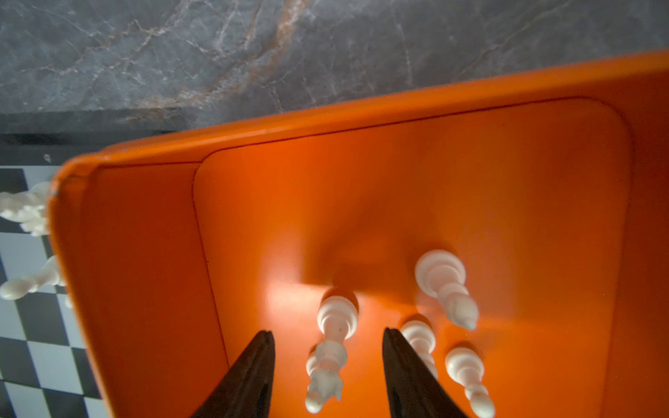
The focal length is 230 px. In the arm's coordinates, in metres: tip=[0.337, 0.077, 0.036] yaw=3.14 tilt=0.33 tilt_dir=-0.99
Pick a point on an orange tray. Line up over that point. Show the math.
Orange tray: pixel (210, 227)
Where the gripper would land: (327, 328)
Offset right in the image ≈ -0.062 m
Offset up in the image ≈ 0.037 m
Image right, in the arm's axes = (cos(yaw), sin(yaw)) = (cos(3.14), sin(3.14)) = (-1.000, 0.002)
Image up, in the arm's axes = (-sin(yaw), cos(yaw)) = (-0.002, -1.000)
Move = offset right · image right + offset up · image up = -0.062 · (-1.000, 0.002) + 0.037 · (-0.002, -1.000) = (0.062, -0.037) m
Goal = tip + move = (0.337, 0.077) + (0.062, -0.037) = (0.399, 0.040) m
Length of the move = √(0.062² + (-0.037)²) = 0.072 m
Lined up before the move (within 0.02 m)? 0.072 ≥ 0.02, so no
